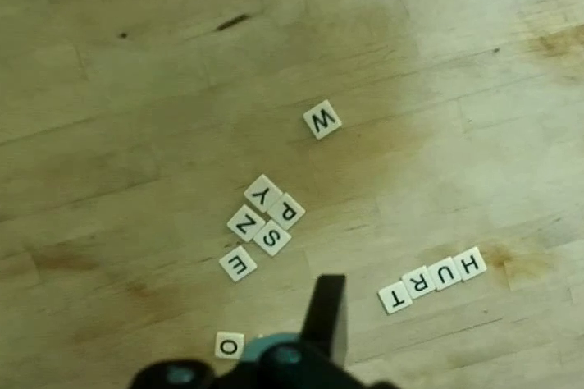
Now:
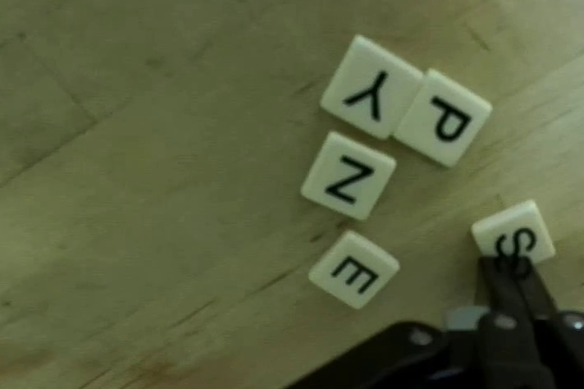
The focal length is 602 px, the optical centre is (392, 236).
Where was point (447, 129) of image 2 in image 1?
[287, 215]
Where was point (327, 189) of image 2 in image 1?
[236, 225]
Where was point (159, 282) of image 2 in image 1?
[157, 246]
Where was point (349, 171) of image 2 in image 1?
[246, 220]
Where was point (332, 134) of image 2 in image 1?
[244, 205]
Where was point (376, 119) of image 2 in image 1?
[262, 204]
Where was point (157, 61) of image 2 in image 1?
[191, 162]
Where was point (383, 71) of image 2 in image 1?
[268, 188]
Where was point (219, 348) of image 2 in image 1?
[169, 285]
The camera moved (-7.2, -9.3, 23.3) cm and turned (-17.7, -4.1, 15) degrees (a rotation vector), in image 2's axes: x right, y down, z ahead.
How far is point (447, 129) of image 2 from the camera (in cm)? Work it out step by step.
Same point in image 1: (287, 215)
Lens distortion: small
Without the rotation = (287, 215) rotated by (17.7, 4.1, -15) degrees = (299, 48)
Disparity in x = 299 − 447 = -148 px
Pixels from centre = 299 − 392 = -93 px
Depth = (focal length × move right − pixels from centre × move ahead) ÷ disparity = (602 × (-7.2) − (-93) × 23.3) ÷ (-148) = (-4334.4 − (-2166.9)) ÷ (-148) = -2167.5 ÷ (-148) = 14.6 cm
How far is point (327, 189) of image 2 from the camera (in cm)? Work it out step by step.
Same point in image 1: (236, 225)
Lens distortion: small
Without the rotation = (236, 225) rotated by (17.7, 4.1, -15) degrees = (253, 73)
Disparity in y = 73 − 189 = -116 px
Pixels from centre = 73 − 236 = -163 px
Depth = (focal length × move down − pixels from centre × move ahead) ÷ disparity = (602 × (-9.3) − (-163) × 23.3) ÷ (-116) = (-5598.6 − (-3797.9)) ÷ (-116) = -1800.7 ÷ (-116) = 15.5 cm
